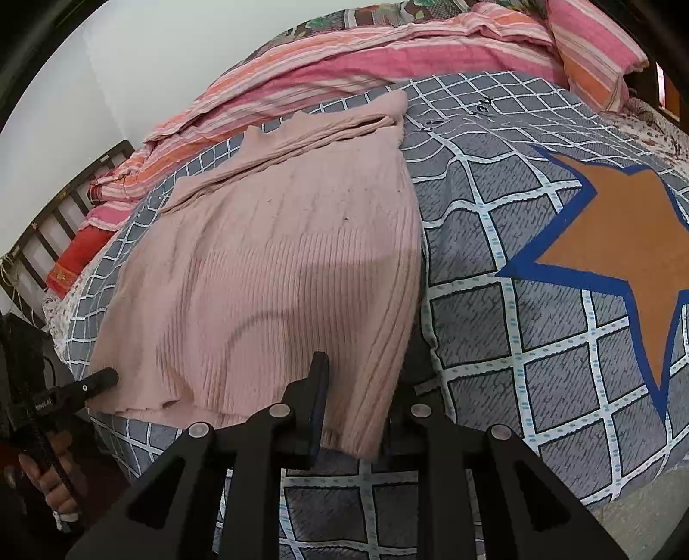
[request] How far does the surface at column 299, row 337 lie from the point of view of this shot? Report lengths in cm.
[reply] Looks like 11.9 centimeters.
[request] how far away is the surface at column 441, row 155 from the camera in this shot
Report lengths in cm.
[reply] I'd estimate 15.2 centimeters.
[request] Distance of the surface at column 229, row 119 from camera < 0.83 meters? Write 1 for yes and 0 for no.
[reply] 1
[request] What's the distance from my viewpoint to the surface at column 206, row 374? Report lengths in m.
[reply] 0.134 meters or so.
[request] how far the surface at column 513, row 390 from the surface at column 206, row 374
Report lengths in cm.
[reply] Close to 15.6 centimeters.
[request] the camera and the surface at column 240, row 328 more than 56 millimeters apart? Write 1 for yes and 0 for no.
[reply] 1
